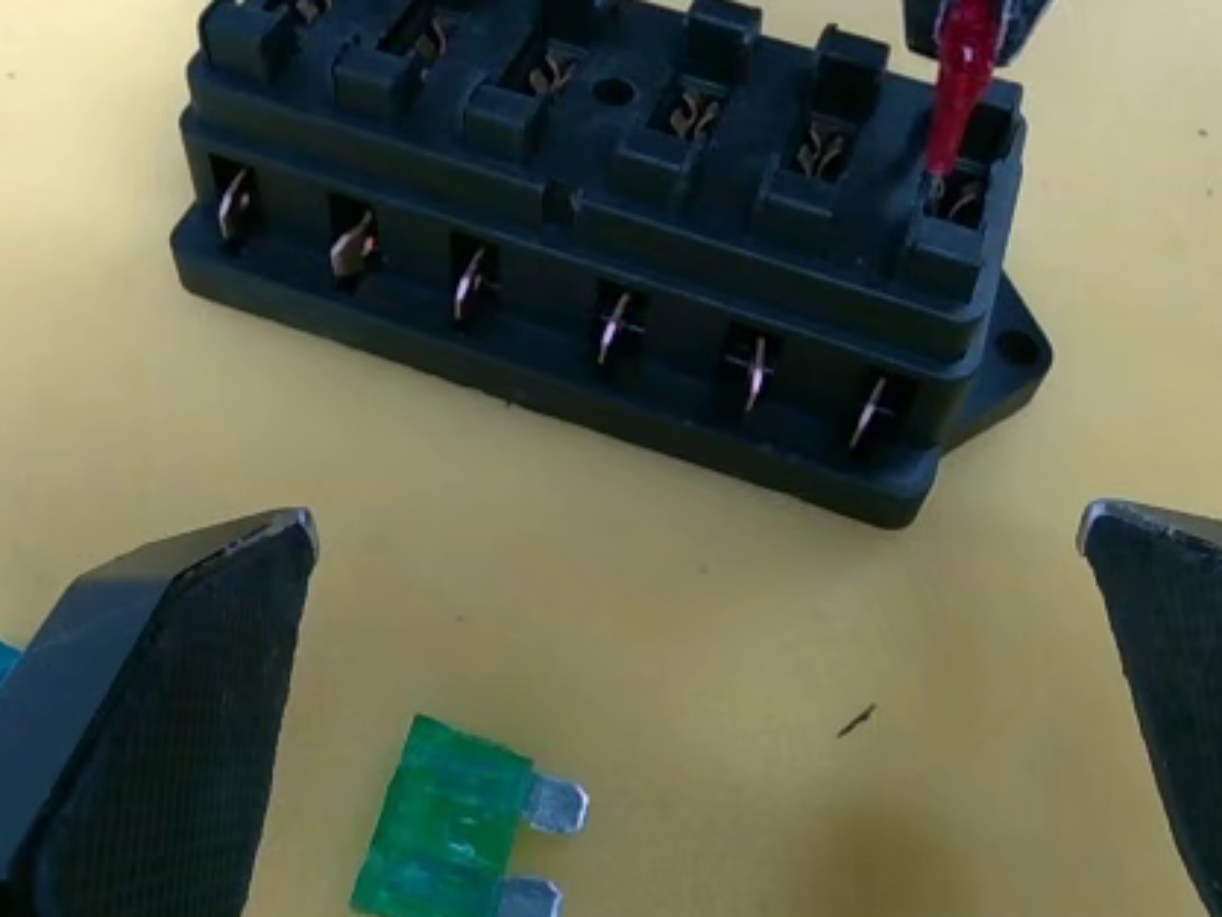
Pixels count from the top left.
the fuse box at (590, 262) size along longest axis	10.6 cm.
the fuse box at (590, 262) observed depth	12.9 cm.
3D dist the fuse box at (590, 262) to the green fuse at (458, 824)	6.1 cm.
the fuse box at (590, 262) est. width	5.3 cm.
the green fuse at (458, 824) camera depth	10.8 cm.
